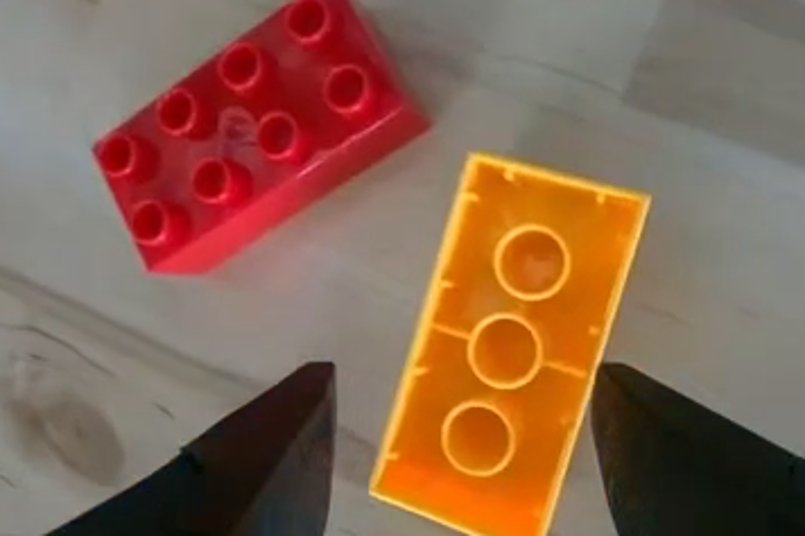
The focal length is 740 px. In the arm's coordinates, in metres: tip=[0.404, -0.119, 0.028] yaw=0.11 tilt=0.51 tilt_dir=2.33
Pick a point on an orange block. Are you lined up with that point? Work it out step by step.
Orange block: at (507, 358)
Where the gripper would land: (505, 388)
Offset right in the picture ≈ 0.001 m
Offset up in the picture ≈ 0.005 m
Picture right, in the arm's axes = (cos(yaw), sin(yaw)) = (cos(0.11), sin(0.11)) = (0.994, 0.110)
Picture up, in the arm's axes = (-sin(yaw), cos(yaw)) = (-0.110, 0.994)
Move = offset right · picture right + offset up · picture up = 0.001 · (0.994, 0.110) + 0.005 · (-0.110, 0.994) = (0.000, 0.005) m
Goal = tip + move = (0.404, -0.119) + (0.000, 0.005) = (0.404, -0.114) m
Length of the move = √(0.000² + 0.005²) = 0.005 m
Lined up (within 0.02 m)? 0.005 < 0.02, so yes
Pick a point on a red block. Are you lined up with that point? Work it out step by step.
Red block: at (258, 130)
Where the gripper would land: (505, 388)
Offset right in the picture ≈ -0.046 m
Offset up in the picture ≈ 0.048 m
Picture right, in the arm's axes = (cos(yaw), sin(yaw)) = (cos(0.11), sin(0.11)) = (0.994, 0.110)
Picture up, in the arm's axes = (-sin(yaw), cos(yaw)) = (-0.110, 0.994)
Move = offset right · picture right + offset up · picture up = -0.046 · (0.994, 0.110) + 0.048 · (-0.110, 0.994) = (-0.051, 0.043) m
Goal = tip + move = (0.404, -0.119) + (-0.051, 0.043) = (0.353, -0.076) m
Length of the move = √((-0.051)² + 0.043²) = 0.067 m
Lined up (within 0.02 m)? 0.067 ≥ 0.02, so no
